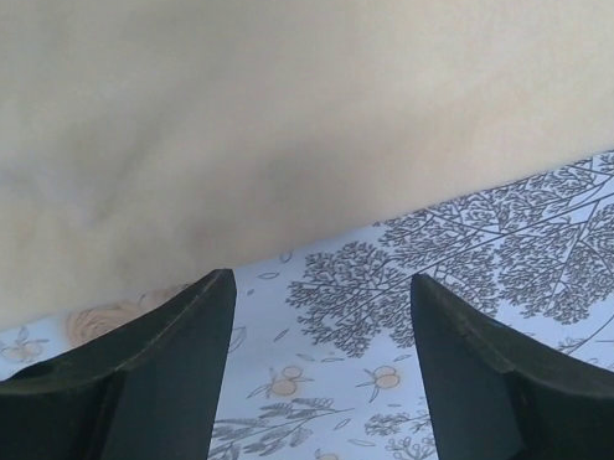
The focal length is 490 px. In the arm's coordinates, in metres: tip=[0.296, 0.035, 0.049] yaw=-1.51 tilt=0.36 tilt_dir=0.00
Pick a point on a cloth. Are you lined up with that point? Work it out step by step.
Cloth: pixel (181, 101)
Spot straight below the gripper: (320, 231)
Gap right in the picture ≈ -0.042 m
Gap up in the picture ≈ 0.048 m
Picture right, in the arm's axes = (cos(yaw), sin(yaw)) = (cos(-1.51), sin(-1.51)) = (0.061, -0.998)
Picture up, in the arm's axes = (-sin(yaw), cos(yaw)) = (0.998, 0.061)
Move = gap right × picture right + gap up × picture up = -0.042 × (0.061, -0.998) + 0.048 × (0.998, 0.061) = (0.045, 0.045) m
New position = tip + move = (0.296, 0.035) + (0.045, 0.045) = (0.341, 0.080) m
Length of the move = √(0.045² + 0.045²) = 0.064 m
Lined up (within 0.02 m)? 0.064 ≥ 0.02, so no
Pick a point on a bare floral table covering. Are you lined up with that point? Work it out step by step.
Bare floral table covering: pixel (600, 256)
Spot straight below the gripper: (320, 231)
Gap right in the picture ≈ 0.109 m
Gap up in the picture ≈ -0.015 m
Picture right, in the arm's axes = (cos(yaw), sin(yaw)) = (cos(-1.51), sin(-1.51)) = (0.061, -0.998)
Picture up, in the arm's axes = (-sin(yaw), cos(yaw)) = (0.998, 0.061)
Move = gap right × picture right + gap up × picture up = 0.109 × (0.061, -0.998) + (-0.015) × (0.998, 0.061) = (-0.008, -0.110) m
New position = tip + move = (0.296, 0.035) + (-0.008, -0.110) = (0.288, -0.075) m
Length of the move = √((-0.008)² + (-0.110)²) = 0.110 m
Lined up (within 0.02 m)? 0.110 ≥ 0.02, so no
